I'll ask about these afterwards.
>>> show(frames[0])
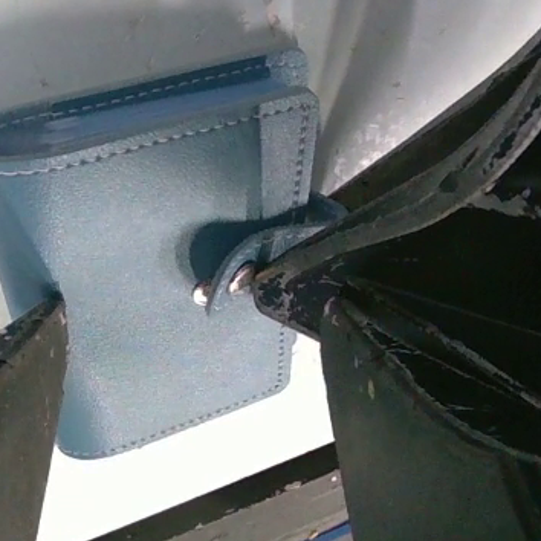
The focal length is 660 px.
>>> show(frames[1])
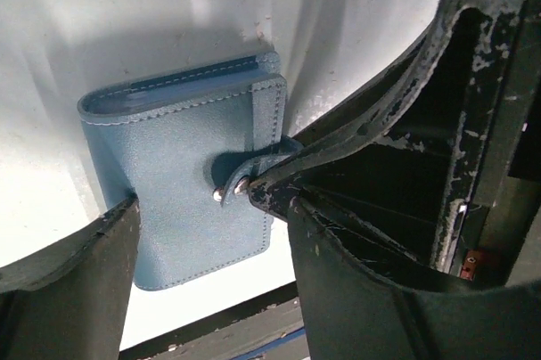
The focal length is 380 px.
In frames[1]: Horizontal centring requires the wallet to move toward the right.
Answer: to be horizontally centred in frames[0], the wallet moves right.
